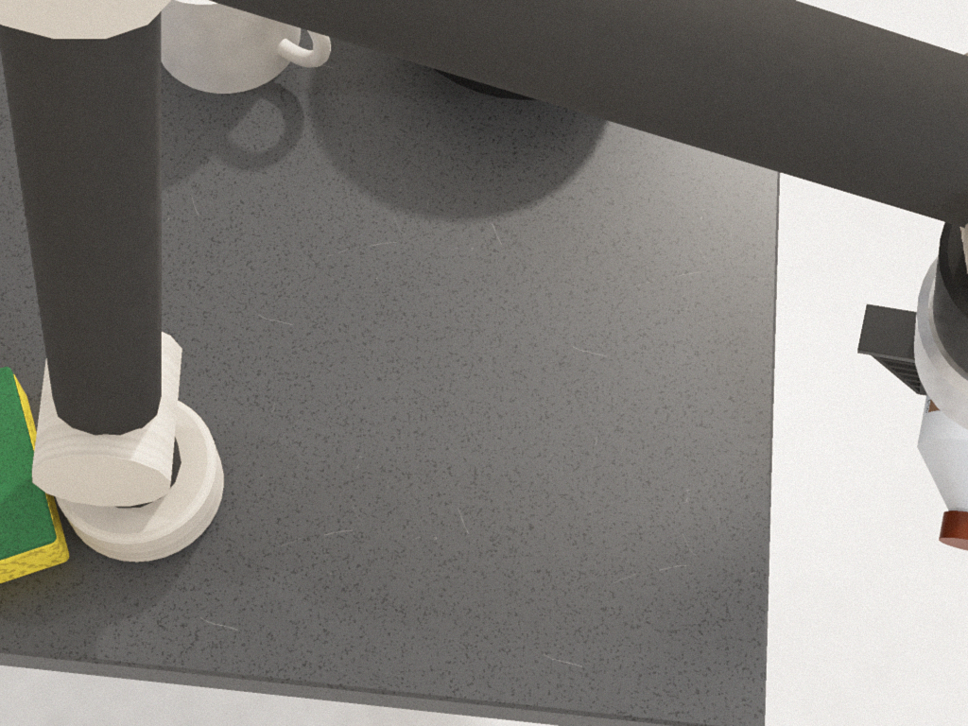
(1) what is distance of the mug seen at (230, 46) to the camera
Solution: Depth: 0.916 m.
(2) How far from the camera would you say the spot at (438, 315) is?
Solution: About 0.891 m from the camera.
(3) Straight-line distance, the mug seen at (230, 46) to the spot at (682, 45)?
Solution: 0.528 m
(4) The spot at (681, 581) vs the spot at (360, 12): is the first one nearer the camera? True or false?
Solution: False
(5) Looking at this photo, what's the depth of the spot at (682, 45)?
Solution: About 0.438 m from the camera.
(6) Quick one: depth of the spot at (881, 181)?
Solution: It's about 0.462 m away.
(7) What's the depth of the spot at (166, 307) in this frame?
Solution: I'd estimate 0.891 m.
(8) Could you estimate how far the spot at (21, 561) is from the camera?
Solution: I'd say 0.803 m.
